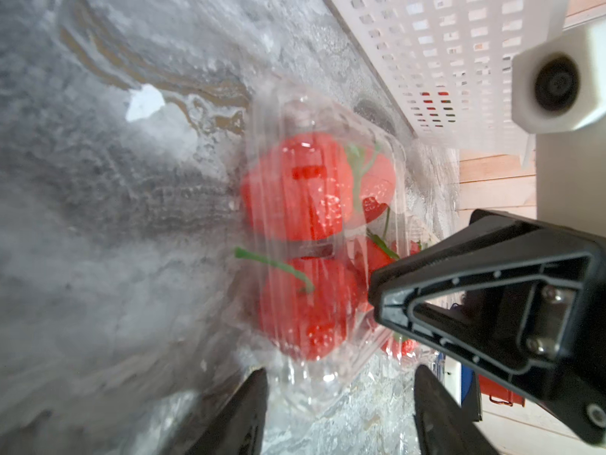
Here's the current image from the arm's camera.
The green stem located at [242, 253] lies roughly 0.06 meters from the fingertips.
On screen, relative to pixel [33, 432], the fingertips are higher.
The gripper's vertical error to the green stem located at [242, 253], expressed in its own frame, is 0.04 meters up.
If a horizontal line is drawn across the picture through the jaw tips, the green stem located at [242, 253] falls above it.
